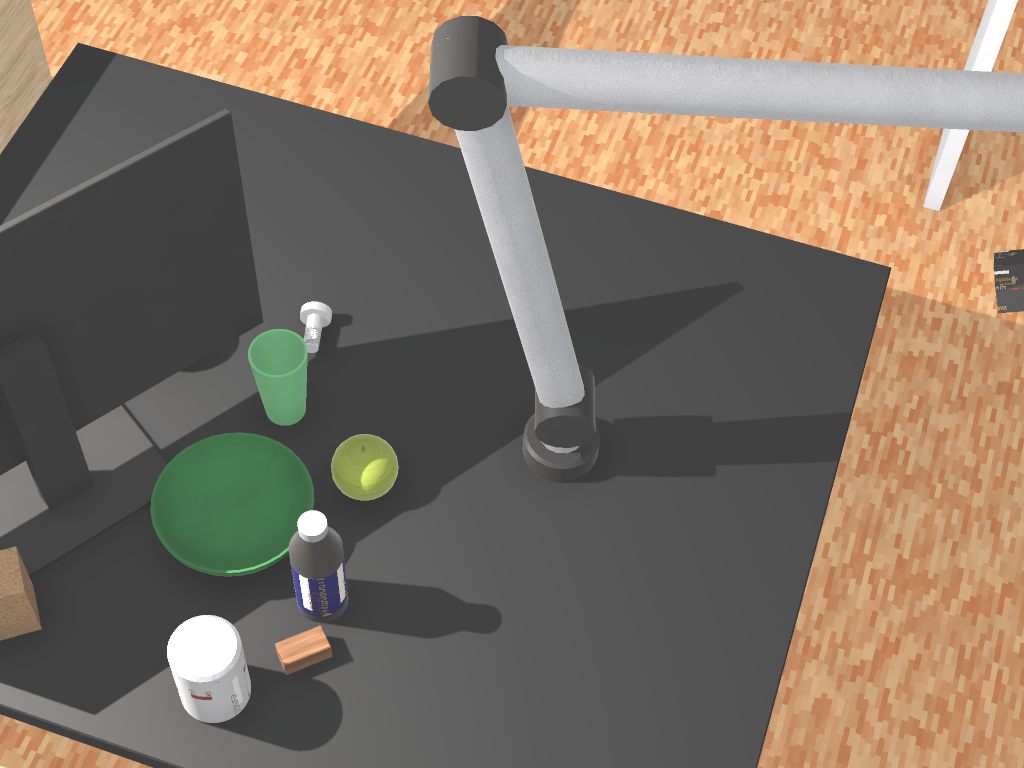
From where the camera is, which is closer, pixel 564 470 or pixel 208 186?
pixel 208 186

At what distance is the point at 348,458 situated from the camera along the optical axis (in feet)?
6.077

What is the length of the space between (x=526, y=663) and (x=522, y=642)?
0.082 ft

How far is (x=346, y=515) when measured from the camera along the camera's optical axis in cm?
188.7

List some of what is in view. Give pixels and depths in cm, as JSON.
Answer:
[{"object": "cup", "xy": [275, 362], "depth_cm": 192.8}, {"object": "can", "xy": [209, 668], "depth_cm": 165.8}]

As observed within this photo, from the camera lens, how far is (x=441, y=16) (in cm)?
364.9

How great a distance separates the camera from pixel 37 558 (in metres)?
1.833

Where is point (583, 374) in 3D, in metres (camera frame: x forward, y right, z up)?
(1.856, 0.080, 0.011)

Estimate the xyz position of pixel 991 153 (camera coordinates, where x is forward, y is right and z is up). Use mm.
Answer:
(3472, 998, 480)

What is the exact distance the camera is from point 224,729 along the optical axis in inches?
68.44

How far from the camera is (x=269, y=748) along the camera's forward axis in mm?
1728

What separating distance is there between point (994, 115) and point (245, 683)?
922 mm

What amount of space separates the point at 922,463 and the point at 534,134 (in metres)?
1.054

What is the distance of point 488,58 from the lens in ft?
4.635

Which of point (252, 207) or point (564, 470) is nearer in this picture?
point (564, 470)

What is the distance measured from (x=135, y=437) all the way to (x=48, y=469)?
13.8 cm

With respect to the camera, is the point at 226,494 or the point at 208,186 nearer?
the point at 208,186

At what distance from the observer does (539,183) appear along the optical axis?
85.66 inches
